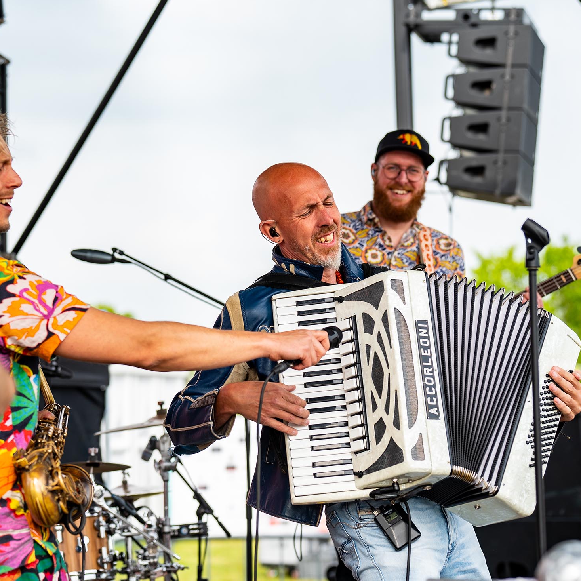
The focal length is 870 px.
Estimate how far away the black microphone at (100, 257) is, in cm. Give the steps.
Opposite edges: (70, 252), (130, 262)
Real size parallel to the image plane ≈ 31.2 cm
Apparent size = sqrt((130 - 70)^2 + (262 - 252)^2) = 61 px
Distance = focal length * real size / apparent size = 870 * 31.2 / 61 = 445.0 cm
